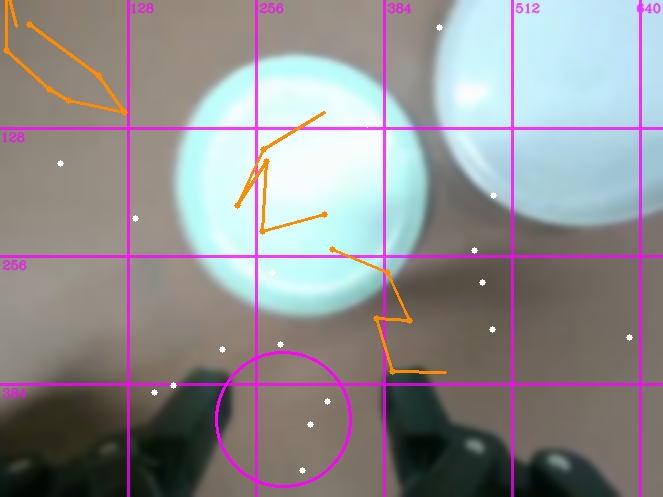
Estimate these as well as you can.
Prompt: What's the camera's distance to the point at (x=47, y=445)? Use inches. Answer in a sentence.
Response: From the lens, the point at (x=47, y=445) is about 16.4 inches away.

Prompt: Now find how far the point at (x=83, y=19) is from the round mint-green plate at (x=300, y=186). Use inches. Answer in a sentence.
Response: The distance of the round mint-green plate at (x=300, y=186) from the point at (x=83, y=19) is about 8.6 inches.

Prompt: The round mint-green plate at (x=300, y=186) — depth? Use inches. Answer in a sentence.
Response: From where the picture was taken, the round mint-green plate at (x=300, y=186) is about 11.9 inches away.

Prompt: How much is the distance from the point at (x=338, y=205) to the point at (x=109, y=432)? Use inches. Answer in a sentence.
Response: Going straight from the point at (x=338, y=205) to the point at (x=109, y=432) covers 12.8 inches.

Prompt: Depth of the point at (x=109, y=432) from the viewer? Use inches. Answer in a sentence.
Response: The camera is separated from the point at (x=109, y=432) by 15.5 inches.

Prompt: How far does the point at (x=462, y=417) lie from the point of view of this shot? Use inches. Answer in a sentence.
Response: Looking through the camera, the point at (x=462, y=417) is about 12.4 inches away.

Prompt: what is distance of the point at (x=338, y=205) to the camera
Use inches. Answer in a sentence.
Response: The photo places the point at (x=338, y=205) at a depth of 11.8 inches.

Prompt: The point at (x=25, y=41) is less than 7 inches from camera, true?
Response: No

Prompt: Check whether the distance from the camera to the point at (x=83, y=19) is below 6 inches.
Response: No

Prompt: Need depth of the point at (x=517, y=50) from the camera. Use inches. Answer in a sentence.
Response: The point at (x=517, y=50) has a depth from the camera of 10.1 inches.

